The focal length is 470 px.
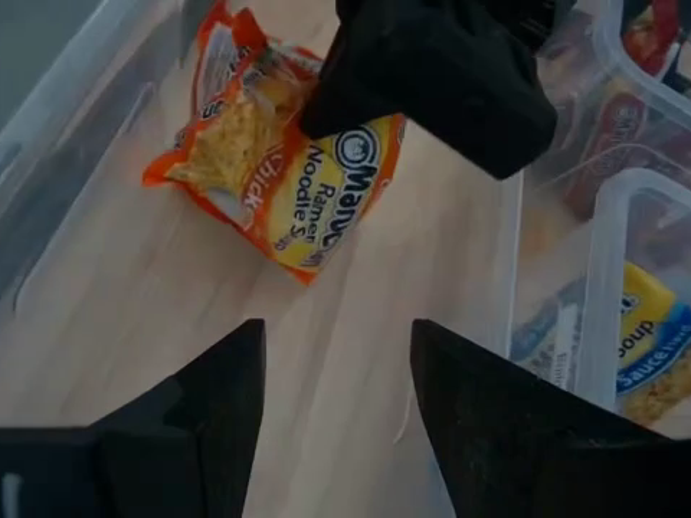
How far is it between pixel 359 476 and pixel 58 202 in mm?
241

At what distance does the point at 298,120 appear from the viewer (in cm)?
21.1

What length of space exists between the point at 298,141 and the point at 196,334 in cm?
12.9

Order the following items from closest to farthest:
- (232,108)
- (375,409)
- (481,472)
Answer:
(481,472) → (232,108) → (375,409)

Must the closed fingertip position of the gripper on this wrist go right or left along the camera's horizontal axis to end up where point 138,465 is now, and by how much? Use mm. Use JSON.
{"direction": "left", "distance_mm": 18}

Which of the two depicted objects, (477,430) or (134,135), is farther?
(134,135)

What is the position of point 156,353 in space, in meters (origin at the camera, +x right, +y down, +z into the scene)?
(-0.107, 0.053, 0.253)

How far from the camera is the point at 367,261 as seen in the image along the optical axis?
331mm

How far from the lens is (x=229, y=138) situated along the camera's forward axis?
0.214 metres

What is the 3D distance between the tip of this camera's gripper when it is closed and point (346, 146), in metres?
0.123

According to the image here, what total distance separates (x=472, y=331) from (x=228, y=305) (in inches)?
6.96

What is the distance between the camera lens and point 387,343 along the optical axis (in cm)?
31.3

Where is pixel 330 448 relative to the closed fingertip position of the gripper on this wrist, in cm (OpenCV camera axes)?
(-1.0, 9.1, 16.3)

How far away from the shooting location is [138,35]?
0.321 metres

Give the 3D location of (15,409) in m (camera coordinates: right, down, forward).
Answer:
(-0.165, 0.075, 0.217)

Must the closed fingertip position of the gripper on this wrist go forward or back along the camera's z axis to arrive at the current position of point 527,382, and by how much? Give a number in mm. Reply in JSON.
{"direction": "back", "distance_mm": 34}

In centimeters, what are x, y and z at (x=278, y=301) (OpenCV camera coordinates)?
(-4.3, 2.7, 29.4)

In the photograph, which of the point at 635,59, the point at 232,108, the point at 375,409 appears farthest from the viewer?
the point at 635,59

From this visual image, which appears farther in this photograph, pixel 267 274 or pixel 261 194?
pixel 267 274

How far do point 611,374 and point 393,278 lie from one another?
0.163 meters

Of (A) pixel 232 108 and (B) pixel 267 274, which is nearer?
(A) pixel 232 108

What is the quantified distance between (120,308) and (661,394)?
1.104 ft

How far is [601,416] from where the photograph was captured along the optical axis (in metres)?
0.065

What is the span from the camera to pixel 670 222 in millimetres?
267

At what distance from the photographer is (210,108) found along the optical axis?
217mm

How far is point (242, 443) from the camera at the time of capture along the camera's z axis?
3.06 inches

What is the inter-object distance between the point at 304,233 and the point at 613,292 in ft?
0.456
